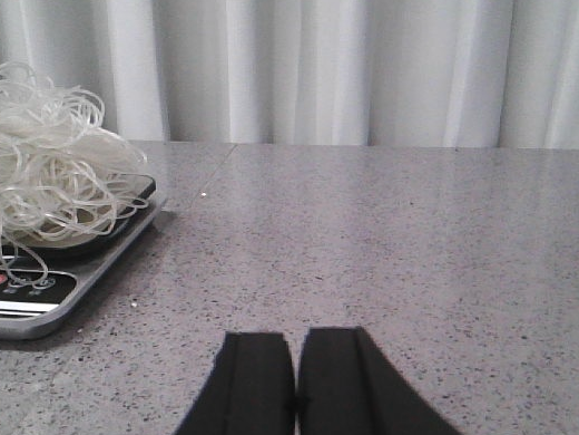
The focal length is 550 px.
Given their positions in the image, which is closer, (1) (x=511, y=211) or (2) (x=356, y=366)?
(2) (x=356, y=366)

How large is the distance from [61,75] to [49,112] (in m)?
0.395

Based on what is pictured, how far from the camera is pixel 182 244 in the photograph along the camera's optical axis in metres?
0.424

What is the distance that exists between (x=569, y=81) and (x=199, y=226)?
0.493m

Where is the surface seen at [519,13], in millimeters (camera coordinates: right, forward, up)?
(273, 663, 242)

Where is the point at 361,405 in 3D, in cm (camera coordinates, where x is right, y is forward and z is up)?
(1.1, 8.4, -2.9)

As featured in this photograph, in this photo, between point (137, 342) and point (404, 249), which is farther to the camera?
point (404, 249)

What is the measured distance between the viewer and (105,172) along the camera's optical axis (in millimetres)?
381

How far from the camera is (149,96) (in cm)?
71.8

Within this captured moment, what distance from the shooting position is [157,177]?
58.7 cm

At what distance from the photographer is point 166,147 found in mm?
705

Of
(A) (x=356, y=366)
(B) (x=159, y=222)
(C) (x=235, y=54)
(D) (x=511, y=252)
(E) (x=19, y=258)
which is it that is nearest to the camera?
(A) (x=356, y=366)

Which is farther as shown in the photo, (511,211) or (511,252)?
(511,211)

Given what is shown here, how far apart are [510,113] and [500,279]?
0.398 meters

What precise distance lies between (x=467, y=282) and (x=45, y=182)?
0.916ft

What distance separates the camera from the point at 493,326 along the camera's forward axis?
0.323m

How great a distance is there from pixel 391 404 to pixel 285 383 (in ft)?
0.060

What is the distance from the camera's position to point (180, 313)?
1.085 ft

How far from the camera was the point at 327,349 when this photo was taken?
10.0 cm

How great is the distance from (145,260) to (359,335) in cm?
31.7

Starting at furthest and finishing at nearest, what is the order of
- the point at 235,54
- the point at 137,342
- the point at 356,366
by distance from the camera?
the point at 235,54 > the point at 137,342 > the point at 356,366

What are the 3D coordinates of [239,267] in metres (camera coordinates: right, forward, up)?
(-0.035, 0.389, -0.035)

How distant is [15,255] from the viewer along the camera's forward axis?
0.337 metres
